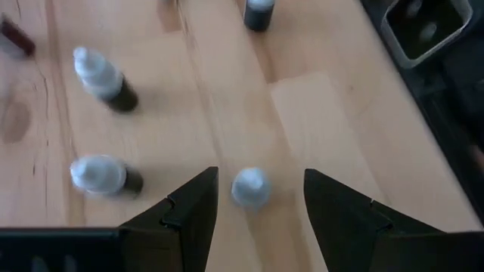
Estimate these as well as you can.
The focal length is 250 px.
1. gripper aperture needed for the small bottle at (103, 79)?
0.018 metres.
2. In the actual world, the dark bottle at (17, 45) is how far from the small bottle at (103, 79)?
0.083 metres.
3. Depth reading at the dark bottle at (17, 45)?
0.151 metres.
